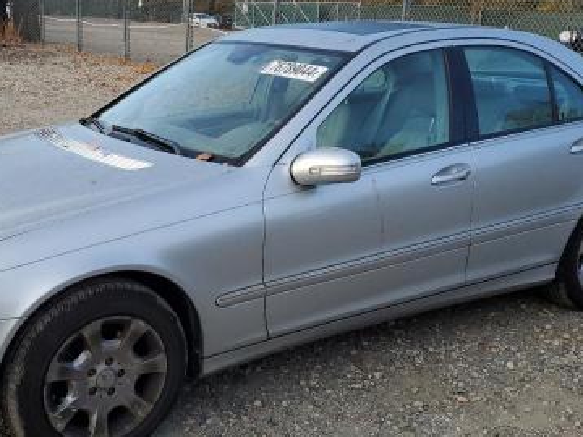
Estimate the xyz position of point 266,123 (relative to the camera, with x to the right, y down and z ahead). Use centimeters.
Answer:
(-11, -40, 338)

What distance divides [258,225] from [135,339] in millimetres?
633

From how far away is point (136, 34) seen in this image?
2726 cm

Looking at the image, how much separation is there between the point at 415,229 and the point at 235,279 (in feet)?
3.06

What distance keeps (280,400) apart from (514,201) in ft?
4.91

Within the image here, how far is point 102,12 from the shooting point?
25.6 m

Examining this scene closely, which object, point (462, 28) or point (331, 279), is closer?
point (331, 279)

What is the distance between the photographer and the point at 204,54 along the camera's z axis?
4252mm

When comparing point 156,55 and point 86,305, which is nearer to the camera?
point 86,305

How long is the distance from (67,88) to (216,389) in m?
12.0

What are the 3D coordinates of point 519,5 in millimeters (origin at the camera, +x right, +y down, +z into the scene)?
(7196, -6750, 25923)

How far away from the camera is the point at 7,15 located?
27120 mm

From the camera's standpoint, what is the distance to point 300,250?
10.5 ft

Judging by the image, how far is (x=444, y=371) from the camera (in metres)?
3.75

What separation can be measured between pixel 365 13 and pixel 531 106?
56.1 ft

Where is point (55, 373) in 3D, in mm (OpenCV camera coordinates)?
(-809, 531, 2694)

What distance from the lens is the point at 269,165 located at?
3.17 m

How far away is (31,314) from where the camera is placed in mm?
2590

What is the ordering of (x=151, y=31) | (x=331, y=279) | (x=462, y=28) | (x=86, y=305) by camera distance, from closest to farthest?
1. (x=86, y=305)
2. (x=331, y=279)
3. (x=462, y=28)
4. (x=151, y=31)

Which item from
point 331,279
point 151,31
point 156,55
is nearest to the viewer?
point 331,279

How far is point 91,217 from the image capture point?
110 inches

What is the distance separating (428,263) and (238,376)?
39.4 inches

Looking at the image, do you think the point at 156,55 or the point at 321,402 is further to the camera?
the point at 156,55
